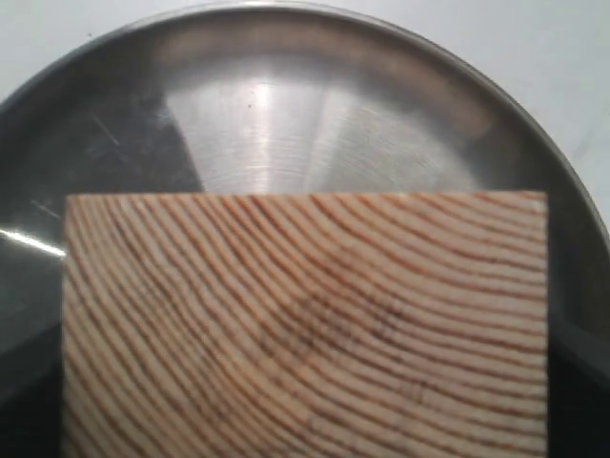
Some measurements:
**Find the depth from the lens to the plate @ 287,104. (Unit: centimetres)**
18.2 centimetres

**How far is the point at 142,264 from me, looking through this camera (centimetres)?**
6.9 centimetres

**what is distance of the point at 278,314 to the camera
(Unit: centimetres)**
6.7 centimetres

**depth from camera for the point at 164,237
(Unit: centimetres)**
7.0 centimetres

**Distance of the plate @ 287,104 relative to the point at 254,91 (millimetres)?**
14 millimetres

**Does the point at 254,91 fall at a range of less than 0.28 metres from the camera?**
yes

